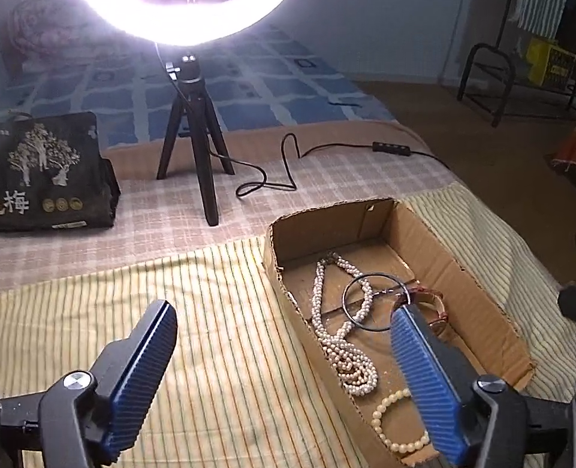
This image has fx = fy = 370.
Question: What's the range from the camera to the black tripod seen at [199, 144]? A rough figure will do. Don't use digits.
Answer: forty-three centimetres

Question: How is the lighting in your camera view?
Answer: A bright, overexposed light at the top illuminates the striped cloth, while the background is dimmer.

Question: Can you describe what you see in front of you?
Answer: Two dark gripper fingers reach over a striped cloth towards an open cardboard box holding beaded strands and bangles, with a lit lamp on a black tripod and a dark printed bag behind.

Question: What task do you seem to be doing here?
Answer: Sorting or picking up jewellery

